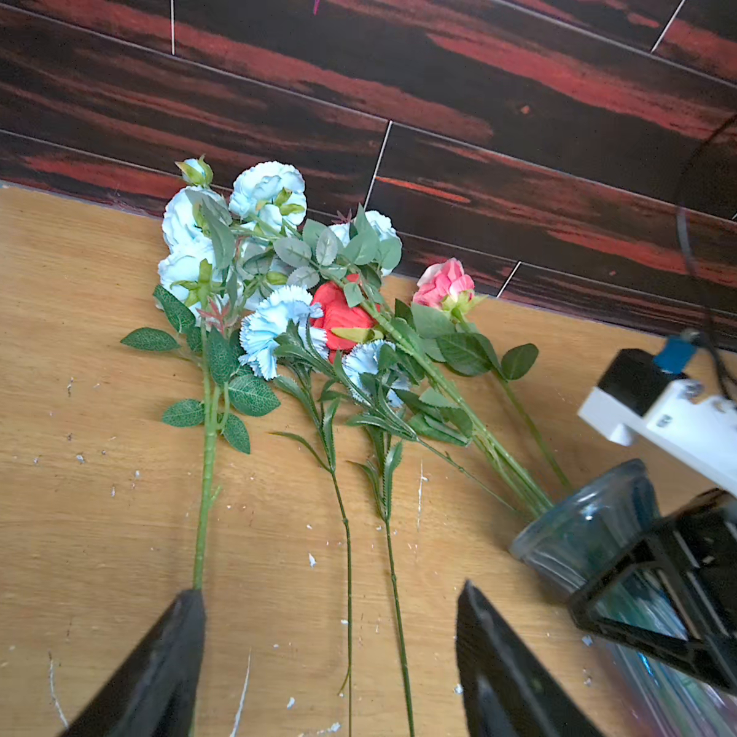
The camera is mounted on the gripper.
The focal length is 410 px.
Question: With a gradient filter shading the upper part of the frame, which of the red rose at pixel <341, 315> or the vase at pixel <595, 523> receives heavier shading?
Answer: the red rose

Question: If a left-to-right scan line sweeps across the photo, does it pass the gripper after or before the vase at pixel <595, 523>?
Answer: before

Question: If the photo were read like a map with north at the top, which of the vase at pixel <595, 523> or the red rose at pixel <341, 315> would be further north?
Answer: the red rose

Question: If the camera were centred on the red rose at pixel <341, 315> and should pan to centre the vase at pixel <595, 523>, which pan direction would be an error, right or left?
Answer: left

